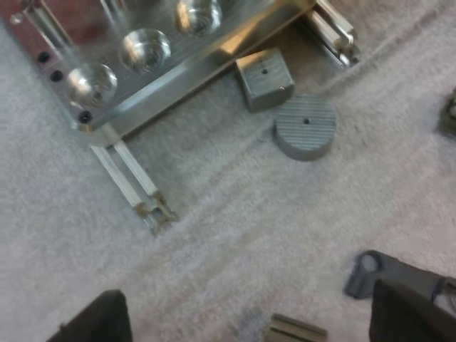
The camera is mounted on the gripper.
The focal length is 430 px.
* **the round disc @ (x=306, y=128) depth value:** 35.7 cm
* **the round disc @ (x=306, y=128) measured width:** 5.1 cm
